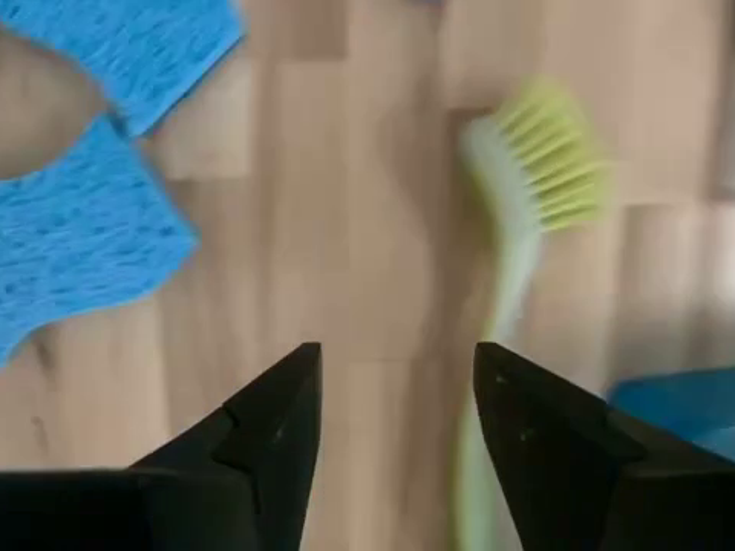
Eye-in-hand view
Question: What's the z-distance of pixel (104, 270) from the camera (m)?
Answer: The depth is 0.200 metres.

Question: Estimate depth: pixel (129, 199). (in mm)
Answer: It's about 198 millimetres away.

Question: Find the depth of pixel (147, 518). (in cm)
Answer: Roughly 3.5 centimetres.

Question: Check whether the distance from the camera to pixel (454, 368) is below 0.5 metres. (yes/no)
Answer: Yes

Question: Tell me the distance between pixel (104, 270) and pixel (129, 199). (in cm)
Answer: Just about 3.1 centimetres.

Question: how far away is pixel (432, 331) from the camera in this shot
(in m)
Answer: 0.244 metres or so.

